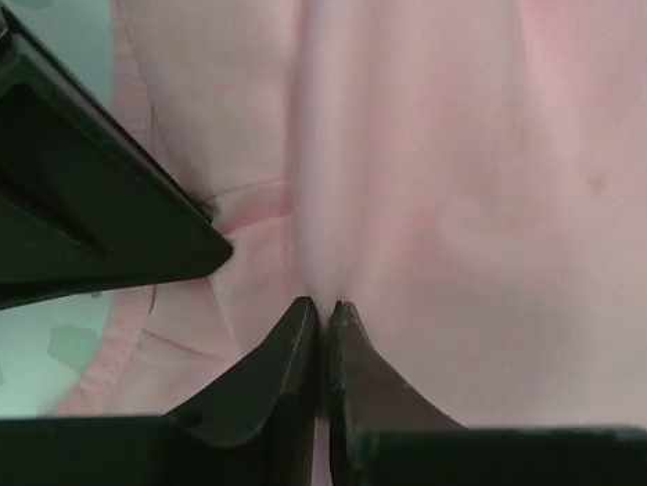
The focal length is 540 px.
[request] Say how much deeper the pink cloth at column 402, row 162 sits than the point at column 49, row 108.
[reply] 0.042 meters
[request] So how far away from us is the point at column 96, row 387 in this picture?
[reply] 0.182 meters
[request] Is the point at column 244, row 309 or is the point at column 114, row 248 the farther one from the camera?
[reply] The point at column 244, row 309
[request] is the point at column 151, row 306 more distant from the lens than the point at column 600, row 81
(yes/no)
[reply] Yes
